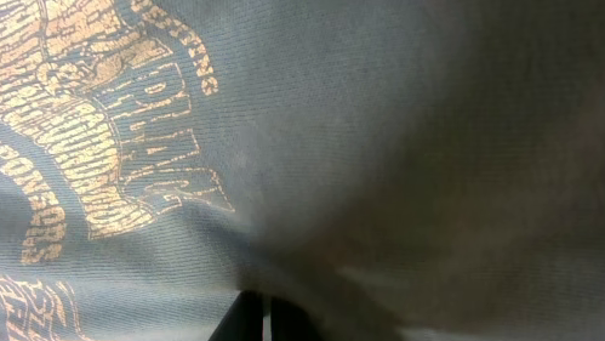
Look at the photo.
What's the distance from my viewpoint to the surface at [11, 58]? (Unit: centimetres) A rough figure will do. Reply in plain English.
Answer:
Depth: 8 centimetres.
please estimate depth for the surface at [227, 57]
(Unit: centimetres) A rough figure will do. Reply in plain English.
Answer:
About 7 centimetres.
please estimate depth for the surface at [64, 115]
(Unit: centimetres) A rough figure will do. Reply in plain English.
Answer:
Approximately 9 centimetres.
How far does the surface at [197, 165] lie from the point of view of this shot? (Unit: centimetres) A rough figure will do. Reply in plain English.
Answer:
Somewhere near 8 centimetres.
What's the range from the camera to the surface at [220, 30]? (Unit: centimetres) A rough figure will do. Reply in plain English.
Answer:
Its depth is about 7 centimetres.
